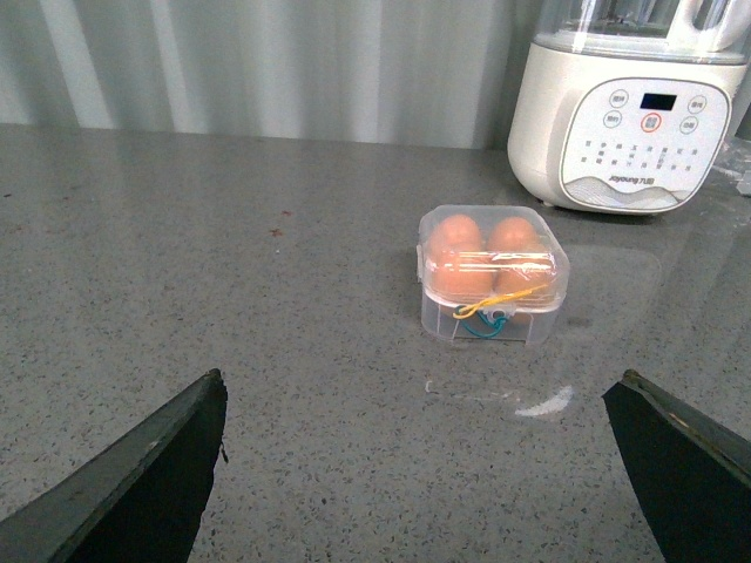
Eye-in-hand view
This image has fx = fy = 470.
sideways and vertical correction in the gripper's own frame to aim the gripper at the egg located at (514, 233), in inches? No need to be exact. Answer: right by 4 inches / down by 3 inches
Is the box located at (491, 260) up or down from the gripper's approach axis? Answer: down
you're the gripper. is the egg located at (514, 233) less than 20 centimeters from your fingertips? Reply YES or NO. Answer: NO
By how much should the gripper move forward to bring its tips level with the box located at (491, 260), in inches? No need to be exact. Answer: ~8 inches
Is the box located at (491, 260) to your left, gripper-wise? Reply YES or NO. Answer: NO
